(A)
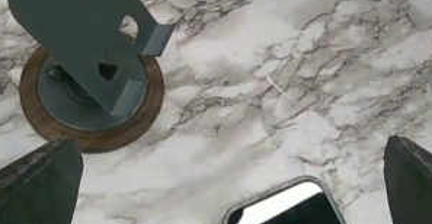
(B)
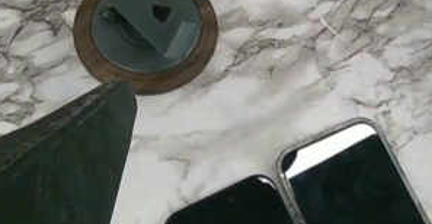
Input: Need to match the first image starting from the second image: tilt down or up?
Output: Up.
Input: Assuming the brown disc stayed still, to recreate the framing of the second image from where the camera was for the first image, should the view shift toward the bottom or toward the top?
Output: Toward the bottom.
